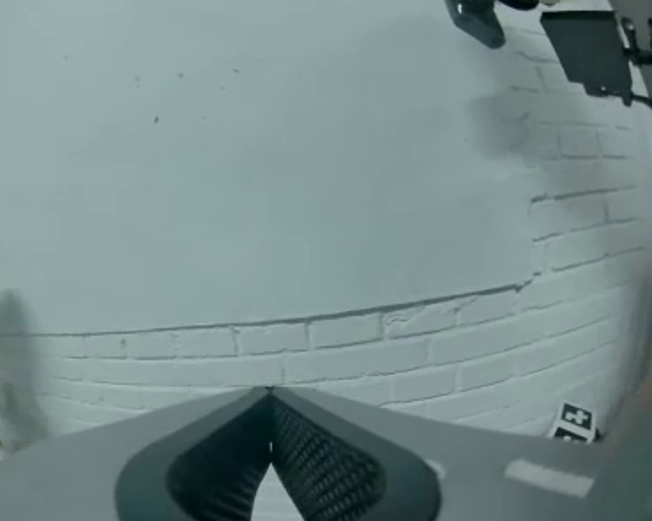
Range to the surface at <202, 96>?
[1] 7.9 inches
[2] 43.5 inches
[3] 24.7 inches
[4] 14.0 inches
4

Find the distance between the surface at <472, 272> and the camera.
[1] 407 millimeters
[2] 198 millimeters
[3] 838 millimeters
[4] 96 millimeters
1

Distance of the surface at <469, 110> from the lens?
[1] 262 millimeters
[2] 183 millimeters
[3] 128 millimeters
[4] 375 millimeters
4

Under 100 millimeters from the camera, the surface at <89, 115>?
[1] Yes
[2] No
2

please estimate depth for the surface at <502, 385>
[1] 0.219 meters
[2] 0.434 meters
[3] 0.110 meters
2

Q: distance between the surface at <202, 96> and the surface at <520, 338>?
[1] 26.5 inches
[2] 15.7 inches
1

